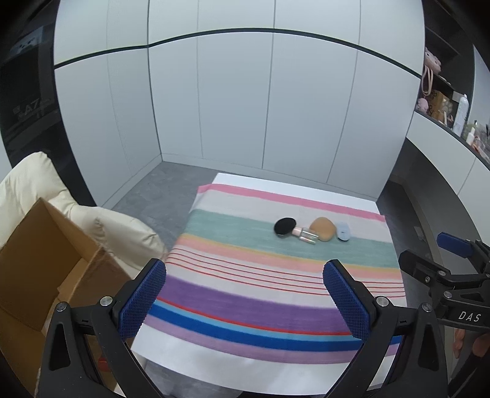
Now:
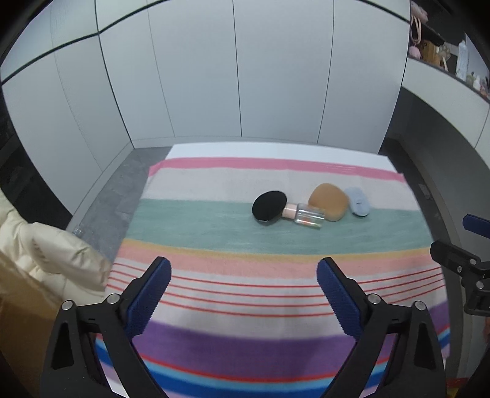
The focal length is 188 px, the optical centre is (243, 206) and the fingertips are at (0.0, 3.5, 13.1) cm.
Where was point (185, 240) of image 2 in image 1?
[230, 240]
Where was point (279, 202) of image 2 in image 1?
[291, 225]
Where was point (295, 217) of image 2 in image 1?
[300, 235]
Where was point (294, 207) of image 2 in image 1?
[300, 229]
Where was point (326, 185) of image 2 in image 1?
[322, 218]
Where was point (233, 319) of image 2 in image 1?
[259, 289]
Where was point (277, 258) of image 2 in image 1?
[288, 258]
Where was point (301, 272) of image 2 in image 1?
[302, 268]
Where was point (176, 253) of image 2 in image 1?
[224, 247]
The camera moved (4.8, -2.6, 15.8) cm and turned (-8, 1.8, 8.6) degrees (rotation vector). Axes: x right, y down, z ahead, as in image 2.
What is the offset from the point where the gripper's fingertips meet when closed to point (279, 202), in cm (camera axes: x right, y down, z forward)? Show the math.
In image 1: (291, 225)
Lens distortion: small
With the camera's turn undone = (291, 225) rotated by (8, -1.8, -8.6) degrees = (285, 192)
Disparity in y = 192 − 202 = -10 px
Pixels from centre = 192 − 206 = -14 px
Depth = (focal length × move down − pixels from centre × move ahead) / disparity = (188 × (-2.6) − (-14) × 15.8) / (-10) = (-488.8 − (-221.2)) / (-10) = -267.6 / (-10) = 26.8 cm
Right of the camera = (x − centre x) × depth / focal length = (279 − 243) × 26.8 / 188 = 5.1 cm
Down from the camera = (y − centre y) × depth / focal length = (202 − 206) × 26.8 / 188 = -0.6 cm
Offset = (right, down, depth) − fingertips = (5.1, -0.6, 26.8) − (0.0, 3.5, 13.1) = (5.1, -4.1, 13.7) cm
Between the fingers? no
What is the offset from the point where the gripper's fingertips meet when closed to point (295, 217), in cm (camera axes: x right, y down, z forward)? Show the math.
In image 1: (300, 235)
Lens distortion: too large to triangulate
Depth by eye ≈ 25.5 cm
Right of the camera ≈ 7.3 cm
Down from the camera ≈ 1.5 cm
Offset = (right, down, depth) − fingertips = (7.3, 1.5, 25.5) − (0.0, 3.5, 13.1) = (7.3, -2.0, 12.4) cm
Between the fingers? no
